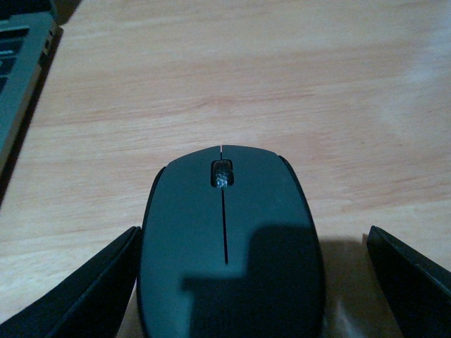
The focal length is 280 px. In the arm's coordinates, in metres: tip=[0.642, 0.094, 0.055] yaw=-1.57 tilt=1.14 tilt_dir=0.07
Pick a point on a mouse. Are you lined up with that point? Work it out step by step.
Mouse: at (231, 247)
Where the gripper would land if lowered vertically: (247, 235)
Offset right in the picture: about -0.004 m
Offset up in the picture: about -0.010 m
Picture right, in the arm's axes = (cos(yaw), sin(yaw)) = (cos(-1.57), sin(-1.57)) = (0.001, -1.000)
Picture up, in the arm's axes = (-sin(yaw), cos(yaw)) = (1.000, 0.001)
Move = offset right * picture right + offset up * picture up = -0.004 * (0.001, -1.000) + (-0.010) * (1.000, 0.001) = (-0.010, 0.004) m
Target = tip + move = (0.642, 0.094) + (-0.010, 0.004) = (0.632, 0.098) m
Distance to move = sqrt((-0.010)^2 + 0.004^2) = 0.011 m
Lined up (within 0.02 m)? 0.011 < 0.02, so yes
